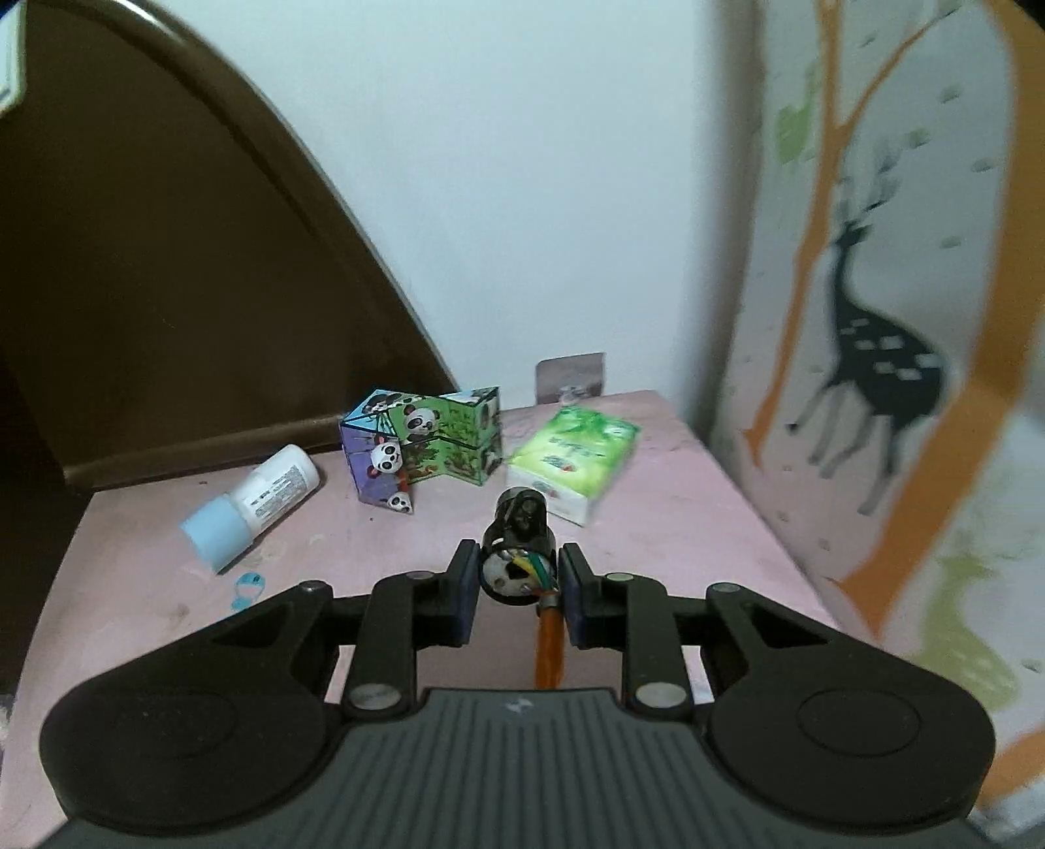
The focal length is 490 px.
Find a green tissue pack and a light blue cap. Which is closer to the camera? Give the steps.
Green tissue pack: pixel (575, 461), depth ~ 27.5 cm
Light blue cap: pixel (219, 532), depth ~ 22.6 cm
Compare the depths: 22.6 < 27.5
Closer: light blue cap
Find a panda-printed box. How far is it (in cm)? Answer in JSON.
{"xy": [424, 448], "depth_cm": 29.0}
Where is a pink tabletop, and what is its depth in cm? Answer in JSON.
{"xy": [685, 522], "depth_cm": 26.6}
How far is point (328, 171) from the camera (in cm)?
24.0
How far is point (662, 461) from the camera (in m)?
0.311
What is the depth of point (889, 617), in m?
0.162
